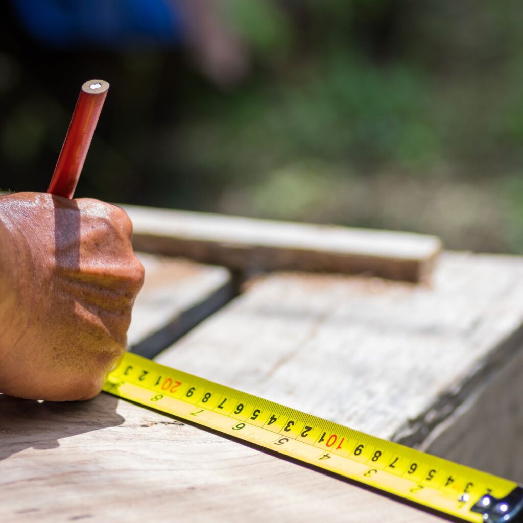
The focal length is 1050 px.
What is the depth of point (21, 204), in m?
0.554
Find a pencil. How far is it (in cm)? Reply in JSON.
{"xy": [78, 138], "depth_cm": 56.1}
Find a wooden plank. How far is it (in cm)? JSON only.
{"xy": [283, 244], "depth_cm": 86.1}
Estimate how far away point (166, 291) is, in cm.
78.9
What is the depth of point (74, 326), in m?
0.557
